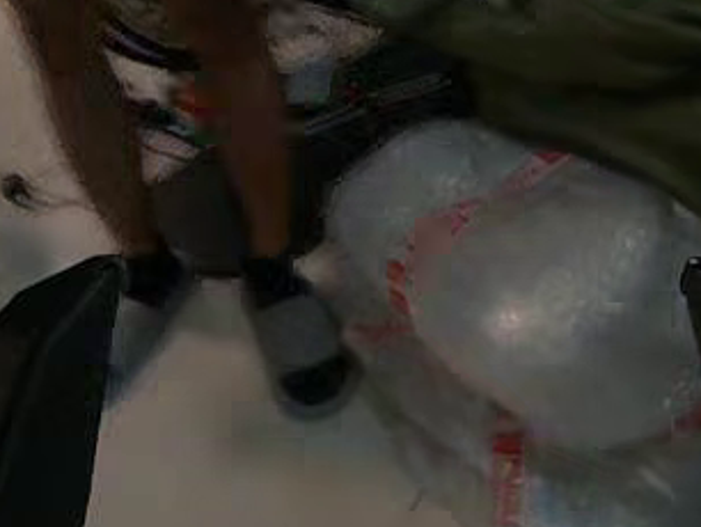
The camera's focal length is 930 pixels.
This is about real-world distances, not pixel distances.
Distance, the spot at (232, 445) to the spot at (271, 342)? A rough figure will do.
Roughly 13 cm.
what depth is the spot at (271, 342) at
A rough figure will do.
Its depth is about 112 cm.
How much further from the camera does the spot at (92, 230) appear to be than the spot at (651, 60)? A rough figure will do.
Roughly 46 cm.
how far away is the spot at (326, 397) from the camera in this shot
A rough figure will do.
I'd estimate 109 cm.
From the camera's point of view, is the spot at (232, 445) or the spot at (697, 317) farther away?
Looks like the spot at (232, 445).
